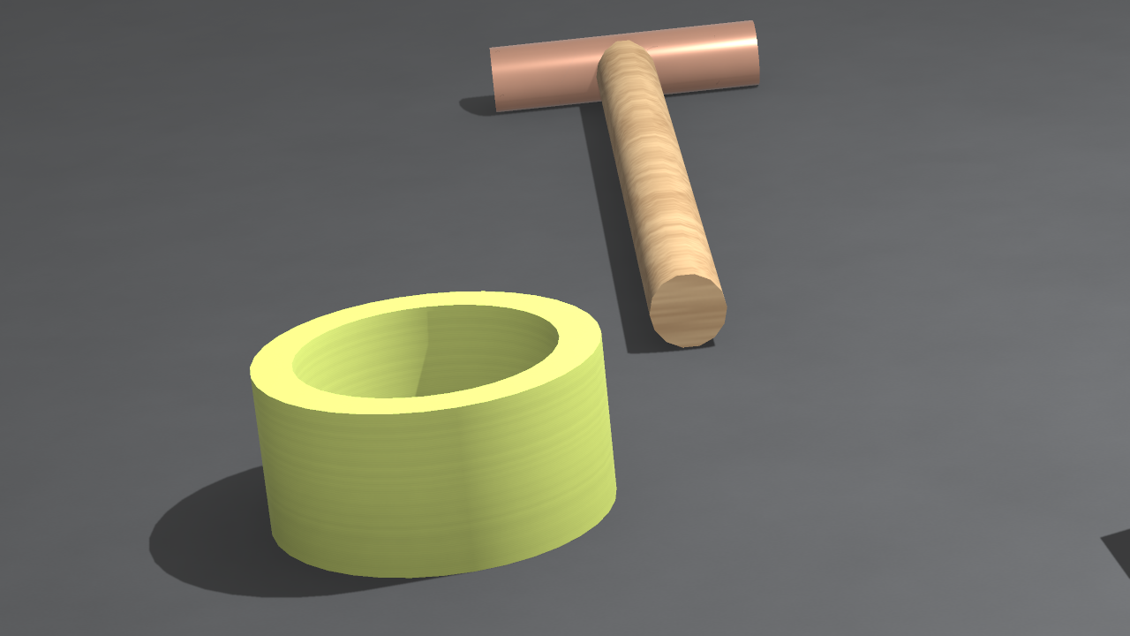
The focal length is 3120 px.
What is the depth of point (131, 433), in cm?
98.1
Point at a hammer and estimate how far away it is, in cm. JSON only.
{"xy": [644, 145], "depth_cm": 114.1}
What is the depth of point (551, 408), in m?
0.852
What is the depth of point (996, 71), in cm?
128.7
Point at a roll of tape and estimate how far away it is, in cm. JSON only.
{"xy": [434, 451], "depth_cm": 84.0}
